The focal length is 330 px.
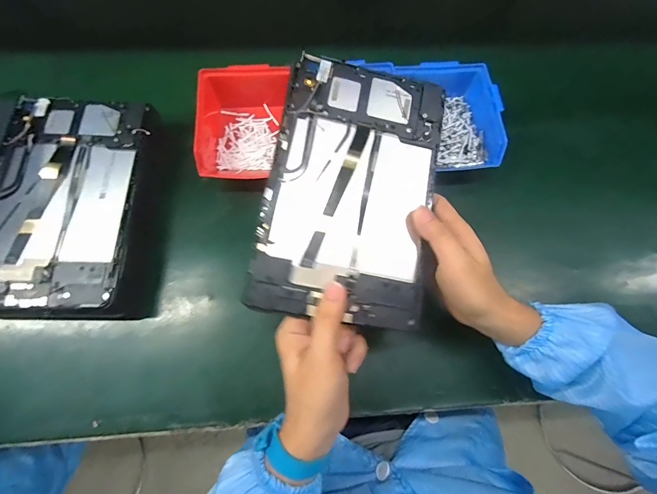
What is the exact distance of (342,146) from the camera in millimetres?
303

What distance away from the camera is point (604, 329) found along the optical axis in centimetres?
28.4

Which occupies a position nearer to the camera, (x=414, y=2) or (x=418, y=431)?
(x=418, y=431)

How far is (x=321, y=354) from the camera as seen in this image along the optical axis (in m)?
0.264

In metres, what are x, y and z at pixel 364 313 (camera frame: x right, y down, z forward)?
(0.033, 0.057, 0.285)

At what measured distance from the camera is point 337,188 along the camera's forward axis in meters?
0.294

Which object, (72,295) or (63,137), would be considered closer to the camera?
(72,295)

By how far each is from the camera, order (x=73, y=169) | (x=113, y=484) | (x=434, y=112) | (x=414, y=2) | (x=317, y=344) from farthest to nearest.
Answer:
(x=113, y=484) > (x=414, y=2) > (x=73, y=169) > (x=434, y=112) > (x=317, y=344)

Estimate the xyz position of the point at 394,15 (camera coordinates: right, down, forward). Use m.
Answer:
(0.146, -0.502, 0.694)

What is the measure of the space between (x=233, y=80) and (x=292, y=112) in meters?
0.169

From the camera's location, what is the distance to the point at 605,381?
0.290 meters

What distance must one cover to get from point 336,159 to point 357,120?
0.143 ft

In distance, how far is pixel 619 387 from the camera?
28.3cm

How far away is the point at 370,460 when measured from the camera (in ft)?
1.356

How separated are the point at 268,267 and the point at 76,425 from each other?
0.273 meters

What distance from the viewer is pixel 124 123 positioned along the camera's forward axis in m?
0.382

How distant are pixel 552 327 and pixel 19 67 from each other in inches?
29.90

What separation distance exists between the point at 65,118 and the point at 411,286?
0.427 m

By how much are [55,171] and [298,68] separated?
0.938 feet

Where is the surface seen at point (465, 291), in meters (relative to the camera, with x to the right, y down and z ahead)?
(0.119, 0.037, 0.279)

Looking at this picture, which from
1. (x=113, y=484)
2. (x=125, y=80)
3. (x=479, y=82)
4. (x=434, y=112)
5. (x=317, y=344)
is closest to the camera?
(x=317, y=344)

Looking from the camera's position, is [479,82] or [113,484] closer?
[479,82]

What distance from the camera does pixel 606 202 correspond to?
116.4 centimetres
